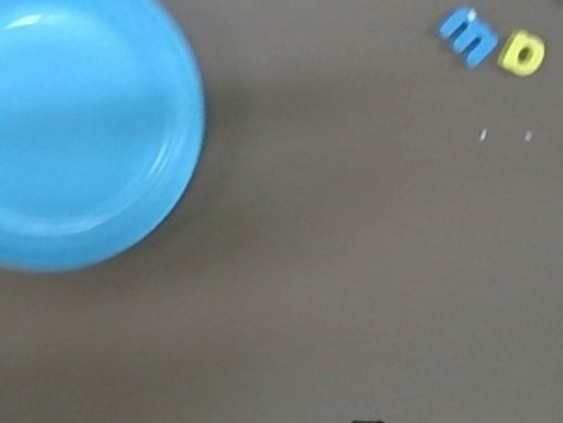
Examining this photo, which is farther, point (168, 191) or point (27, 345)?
point (27, 345)

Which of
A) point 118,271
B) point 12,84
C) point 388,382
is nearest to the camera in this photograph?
point 12,84

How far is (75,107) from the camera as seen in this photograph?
17.46 inches

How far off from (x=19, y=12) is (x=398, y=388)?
382mm

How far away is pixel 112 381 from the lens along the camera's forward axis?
20.41 inches

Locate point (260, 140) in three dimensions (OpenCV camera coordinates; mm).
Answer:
(-15, -47, 482)

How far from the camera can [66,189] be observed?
45.7cm

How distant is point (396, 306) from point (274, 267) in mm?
96

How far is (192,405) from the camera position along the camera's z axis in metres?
0.54

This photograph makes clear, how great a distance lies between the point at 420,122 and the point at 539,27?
0.325 ft

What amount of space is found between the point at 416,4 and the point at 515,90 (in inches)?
3.67

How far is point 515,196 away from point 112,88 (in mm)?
291

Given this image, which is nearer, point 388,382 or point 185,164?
point 185,164

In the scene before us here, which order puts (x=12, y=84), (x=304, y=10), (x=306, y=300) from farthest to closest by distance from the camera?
(x=306, y=300), (x=304, y=10), (x=12, y=84)

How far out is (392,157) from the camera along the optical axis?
50.5 cm

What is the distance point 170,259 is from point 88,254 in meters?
0.06

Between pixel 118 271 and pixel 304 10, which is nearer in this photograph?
pixel 304 10

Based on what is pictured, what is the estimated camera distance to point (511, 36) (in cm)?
49.3

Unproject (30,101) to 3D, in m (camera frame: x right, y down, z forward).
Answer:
(-0.158, -0.069, 0.437)

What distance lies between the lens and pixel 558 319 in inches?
22.60

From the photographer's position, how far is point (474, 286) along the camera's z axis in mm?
551

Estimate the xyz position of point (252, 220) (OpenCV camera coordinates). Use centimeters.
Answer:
(-2.1, 0.6, 50.0)

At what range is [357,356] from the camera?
21.68 inches
